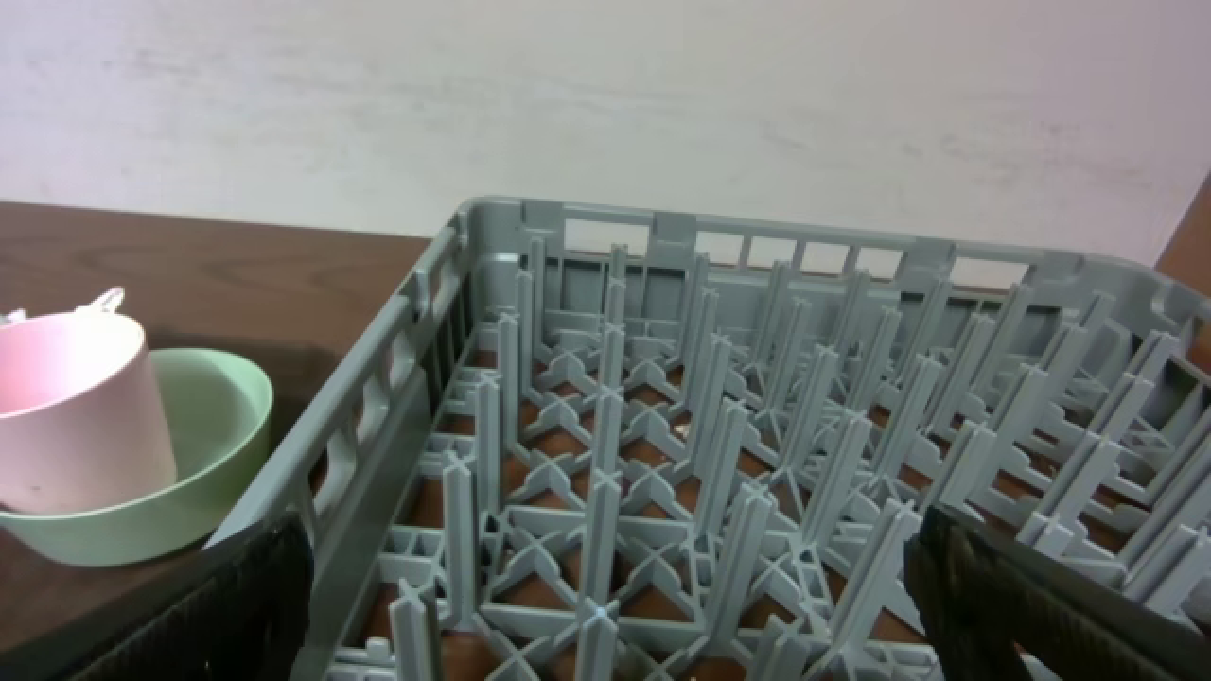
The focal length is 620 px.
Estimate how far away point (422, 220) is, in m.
0.612
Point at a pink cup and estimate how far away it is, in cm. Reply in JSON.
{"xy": [86, 445], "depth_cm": 23.8}
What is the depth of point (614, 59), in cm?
53.1
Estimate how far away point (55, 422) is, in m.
0.228
